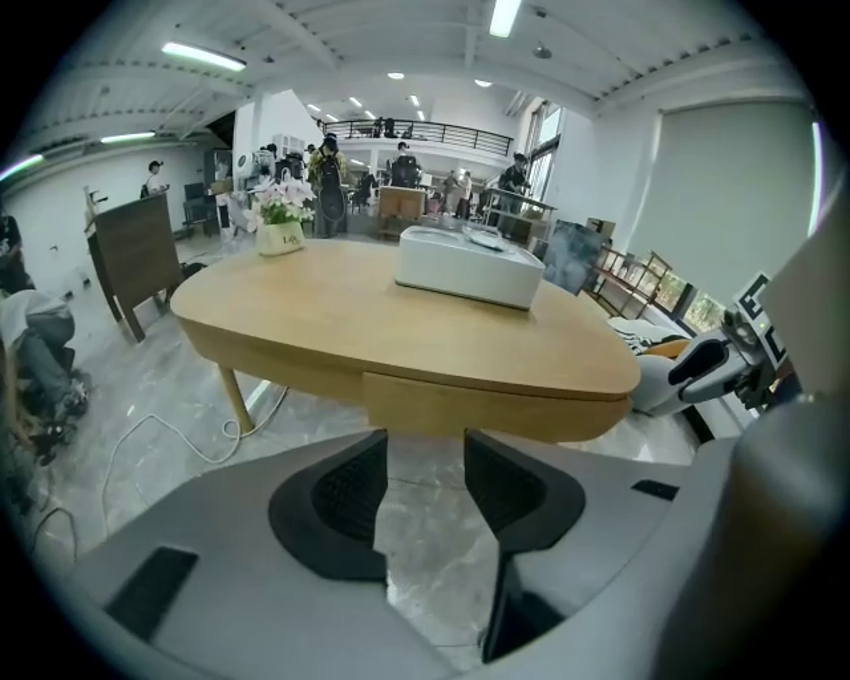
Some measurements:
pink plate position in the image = not in frame
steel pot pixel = not in view
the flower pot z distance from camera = 41 centimetres
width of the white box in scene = 9 centimetres
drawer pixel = (445, 403)
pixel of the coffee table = (384, 312)
